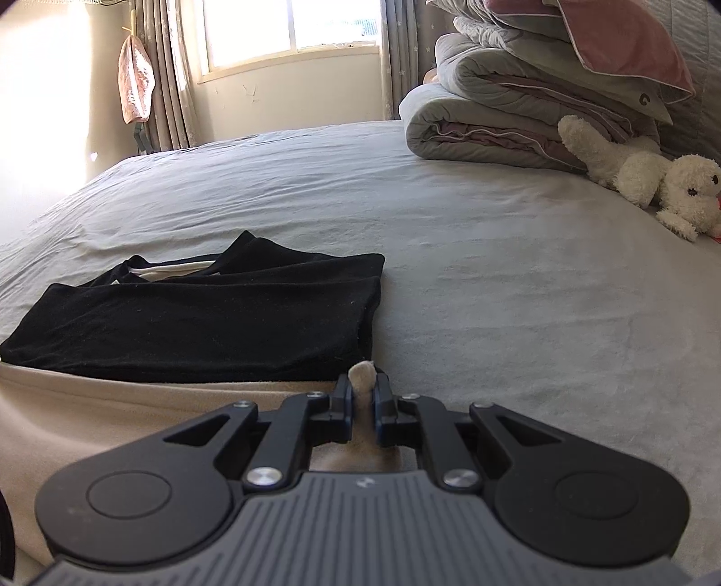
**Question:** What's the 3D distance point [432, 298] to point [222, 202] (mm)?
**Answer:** Around 392 millimeters, point to point.

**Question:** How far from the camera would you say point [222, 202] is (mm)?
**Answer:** 479 millimeters.

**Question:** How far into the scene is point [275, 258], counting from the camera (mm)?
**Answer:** It's roughly 289 millimeters from the lens.

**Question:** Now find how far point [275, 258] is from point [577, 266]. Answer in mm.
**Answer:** Approximately 275 millimeters.

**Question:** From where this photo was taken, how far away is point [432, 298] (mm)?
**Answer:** I'd estimate 240 millimeters.

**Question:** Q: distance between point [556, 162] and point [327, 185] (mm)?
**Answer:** Looks like 450 millimeters.

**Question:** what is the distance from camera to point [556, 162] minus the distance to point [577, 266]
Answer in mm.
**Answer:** Depth difference is 281 millimeters.

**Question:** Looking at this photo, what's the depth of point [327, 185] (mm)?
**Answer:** The depth is 490 millimeters.

